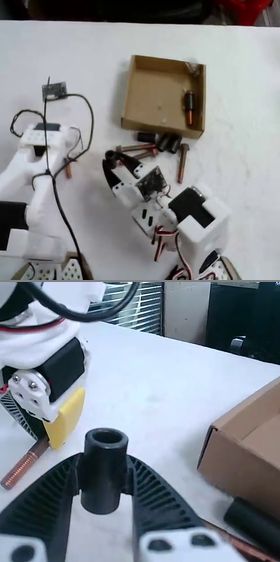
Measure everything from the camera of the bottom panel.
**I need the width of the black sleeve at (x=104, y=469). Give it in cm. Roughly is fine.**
Approx. 2 centimetres

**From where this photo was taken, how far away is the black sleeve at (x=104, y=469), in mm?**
Approx. 117 millimetres

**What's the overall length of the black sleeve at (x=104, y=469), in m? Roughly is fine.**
Approx. 0.04 metres

